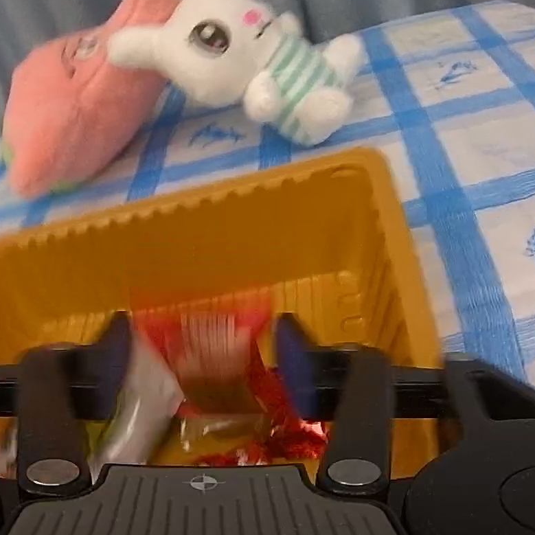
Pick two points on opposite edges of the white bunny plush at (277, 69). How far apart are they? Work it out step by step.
Actual span ≈ 14.8 cm
Opposite edges: (165, 23), (352, 100)
Span in the image = sqrt((352 - 165)^2 + (100 - 23)^2) = 202 px
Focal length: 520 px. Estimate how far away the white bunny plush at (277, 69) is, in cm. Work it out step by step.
Distance = focal length * actual span / span in the image = 520 * 14.8 / 202 = 38.1 cm
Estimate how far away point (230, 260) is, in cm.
29.3
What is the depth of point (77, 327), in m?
0.327
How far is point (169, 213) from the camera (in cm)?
28.4
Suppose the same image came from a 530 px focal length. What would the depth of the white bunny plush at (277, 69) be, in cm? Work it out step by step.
Distance = focal length * actual span / span in the image = 530 * 14.8 / 202 = 38.8 cm
